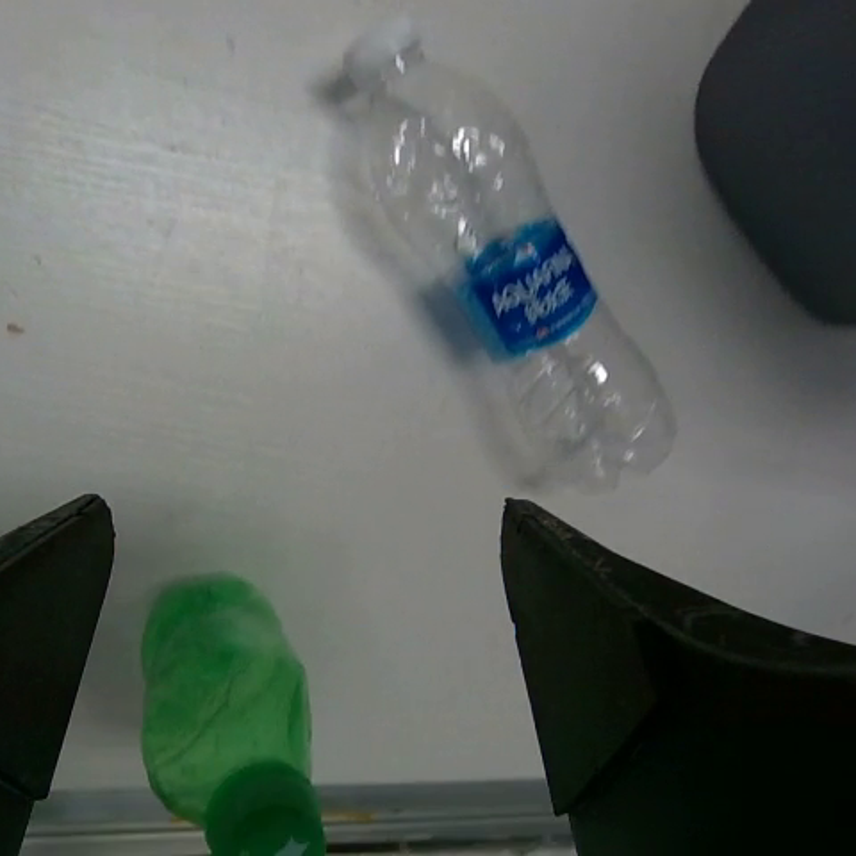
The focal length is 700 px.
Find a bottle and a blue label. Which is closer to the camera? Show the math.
Bottle: at (225, 735), depth: about 21.5 cm
Blue label: at (530, 295), depth: about 29.4 cm
Compare the depths: 21.5 < 29.4
Closer: bottle
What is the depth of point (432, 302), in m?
0.34
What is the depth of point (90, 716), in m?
0.32
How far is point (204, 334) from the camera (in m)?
0.31
